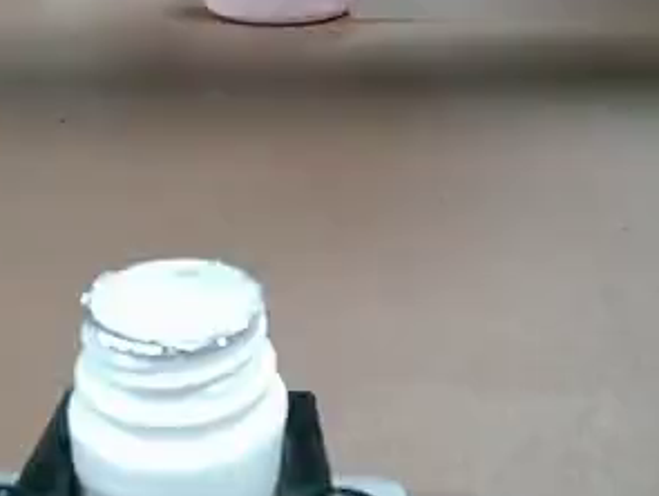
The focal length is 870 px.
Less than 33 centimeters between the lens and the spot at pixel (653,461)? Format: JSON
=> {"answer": true}
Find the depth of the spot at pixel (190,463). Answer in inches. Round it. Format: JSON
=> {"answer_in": 5}
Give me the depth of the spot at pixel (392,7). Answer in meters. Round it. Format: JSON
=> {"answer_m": 0.59}
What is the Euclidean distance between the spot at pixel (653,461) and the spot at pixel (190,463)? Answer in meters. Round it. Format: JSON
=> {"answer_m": 0.12}
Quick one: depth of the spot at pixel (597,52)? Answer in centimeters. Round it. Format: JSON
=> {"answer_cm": 49}
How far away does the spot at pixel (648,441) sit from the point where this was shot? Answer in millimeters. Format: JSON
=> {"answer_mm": 200}
